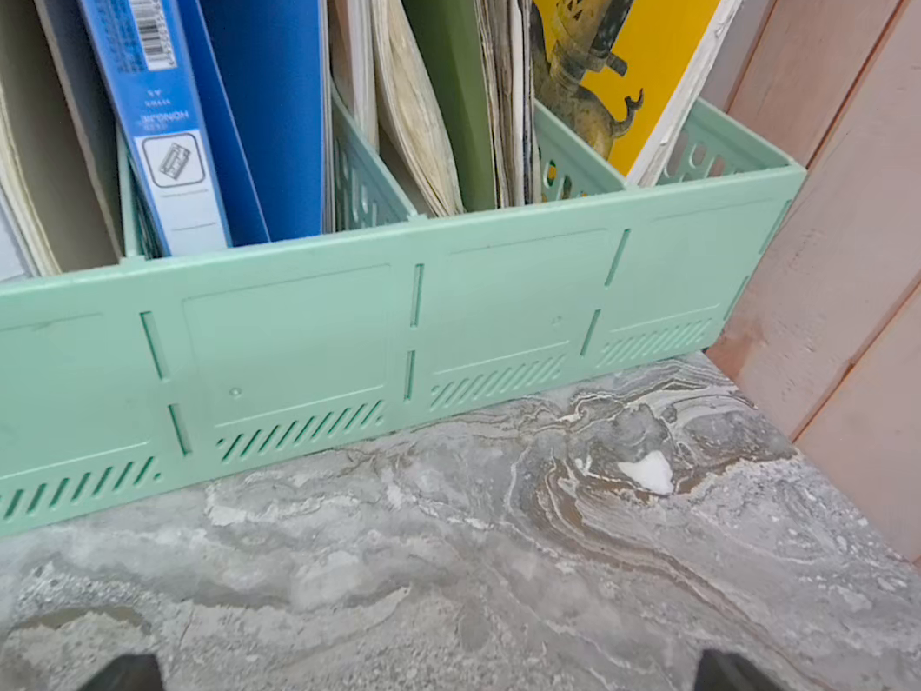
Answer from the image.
shift to point the jaws at the mint-green file holder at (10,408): Left by 11.7 centimeters, up by 0.3 centimeters
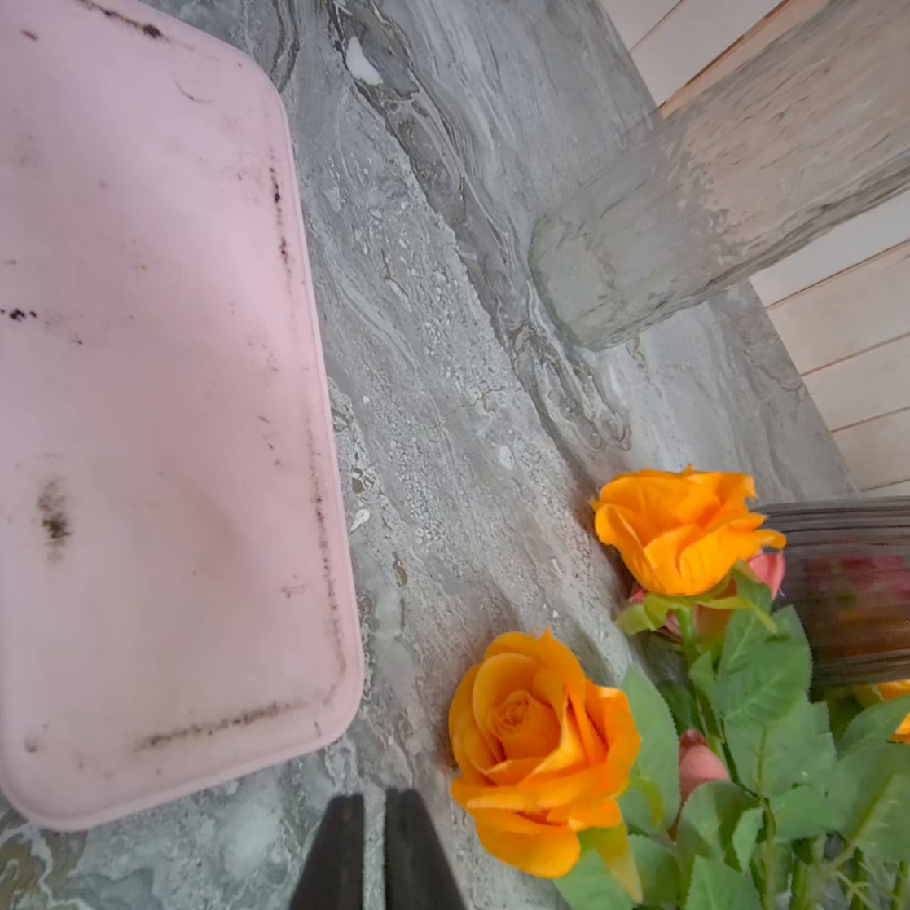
shift to point the jaws at the pink case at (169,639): Left by 4.7 centimeters, up by 0.5 centimeters
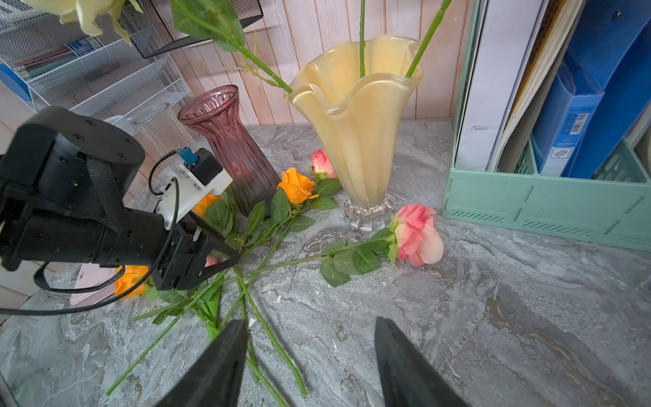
shift to point the jaws at the thin green stem at (362,45): Right by 6.0 centimeters, up by 12.2 centimeters
